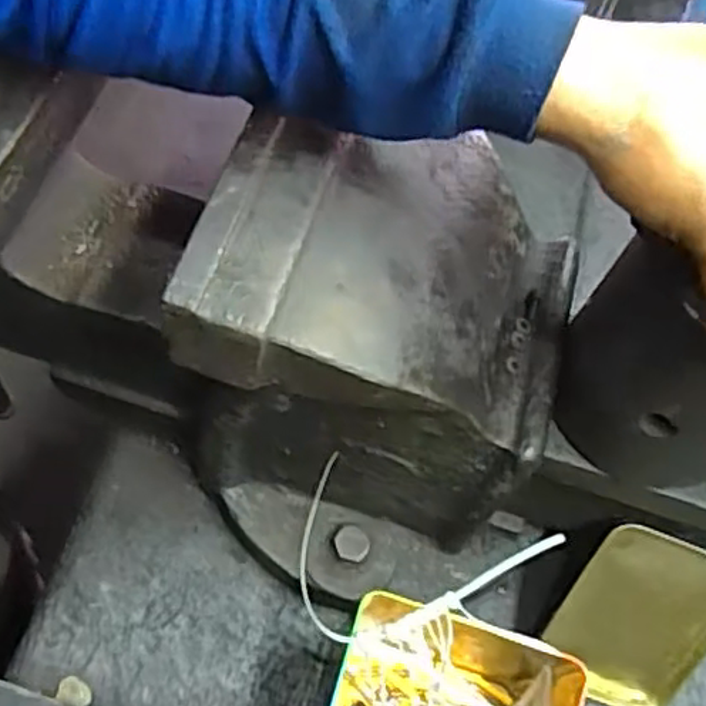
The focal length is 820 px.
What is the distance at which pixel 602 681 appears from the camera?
1.813ft

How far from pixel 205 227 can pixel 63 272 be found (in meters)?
0.16

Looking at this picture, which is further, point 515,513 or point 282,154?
point 515,513

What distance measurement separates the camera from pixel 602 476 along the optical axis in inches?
18.23

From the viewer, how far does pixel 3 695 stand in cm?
47.6

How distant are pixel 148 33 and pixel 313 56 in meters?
0.07

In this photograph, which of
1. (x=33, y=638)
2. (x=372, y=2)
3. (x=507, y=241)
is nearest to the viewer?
(x=372, y=2)

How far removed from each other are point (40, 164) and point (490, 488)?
0.947 feet

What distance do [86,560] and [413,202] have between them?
32.3cm

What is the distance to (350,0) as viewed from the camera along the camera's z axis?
12.17 inches

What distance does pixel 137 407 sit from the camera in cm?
55.5

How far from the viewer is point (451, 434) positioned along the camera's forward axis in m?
0.42

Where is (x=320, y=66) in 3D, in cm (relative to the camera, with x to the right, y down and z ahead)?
(-1.3, -11.3, 32.5)

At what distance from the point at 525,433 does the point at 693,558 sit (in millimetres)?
160

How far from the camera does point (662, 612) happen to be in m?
0.52

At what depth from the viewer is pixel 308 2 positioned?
1.010 ft

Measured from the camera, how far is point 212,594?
0.54 meters

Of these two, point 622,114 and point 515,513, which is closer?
point 622,114

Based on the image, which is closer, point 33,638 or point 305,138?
point 305,138

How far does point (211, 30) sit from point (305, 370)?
0.14m

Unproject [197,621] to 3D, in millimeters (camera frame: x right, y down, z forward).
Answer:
(-102, 176, 533)

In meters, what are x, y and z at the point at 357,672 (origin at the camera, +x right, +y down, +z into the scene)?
(0.003, 0.202, 0.521)

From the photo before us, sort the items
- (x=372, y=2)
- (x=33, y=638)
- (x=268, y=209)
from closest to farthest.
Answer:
1. (x=372, y=2)
2. (x=268, y=209)
3. (x=33, y=638)
